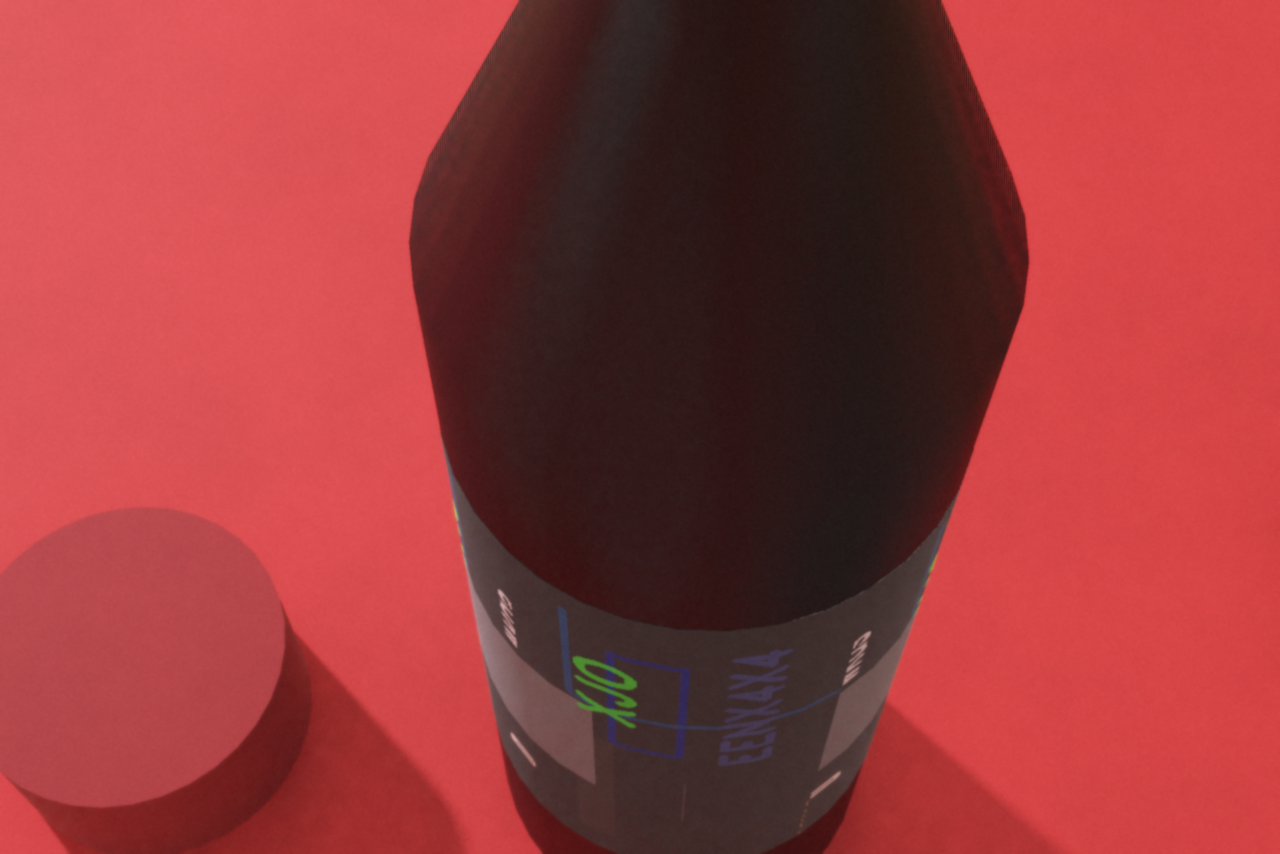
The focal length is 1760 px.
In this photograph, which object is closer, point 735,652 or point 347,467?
point 735,652

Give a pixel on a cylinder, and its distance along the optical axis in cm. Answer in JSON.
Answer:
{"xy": [147, 681], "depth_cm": 34.8}

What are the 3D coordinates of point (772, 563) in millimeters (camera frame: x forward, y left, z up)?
(212, -16, -16)

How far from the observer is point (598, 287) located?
0.603 ft

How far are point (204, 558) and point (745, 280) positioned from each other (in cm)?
21.2

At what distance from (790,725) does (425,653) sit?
0.460ft

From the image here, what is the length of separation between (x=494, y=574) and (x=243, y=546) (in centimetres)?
13.0

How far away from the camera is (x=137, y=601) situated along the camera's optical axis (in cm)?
35.6

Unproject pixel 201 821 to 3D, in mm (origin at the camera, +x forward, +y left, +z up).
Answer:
(355, 89, -80)

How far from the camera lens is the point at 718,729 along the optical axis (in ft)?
0.85

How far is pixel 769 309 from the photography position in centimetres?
18.2

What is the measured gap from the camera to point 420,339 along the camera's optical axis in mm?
428

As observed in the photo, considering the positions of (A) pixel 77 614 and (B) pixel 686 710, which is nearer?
(B) pixel 686 710

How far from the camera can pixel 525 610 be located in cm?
24.7

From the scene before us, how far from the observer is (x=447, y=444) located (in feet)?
0.77

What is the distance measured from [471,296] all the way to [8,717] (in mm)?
193

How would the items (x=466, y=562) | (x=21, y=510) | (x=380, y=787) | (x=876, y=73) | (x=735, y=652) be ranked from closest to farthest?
(x=876, y=73) → (x=735, y=652) → (x=466, y=562) → (x=380, y=787) → (x=21, y=510)

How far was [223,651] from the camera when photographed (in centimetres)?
35.1
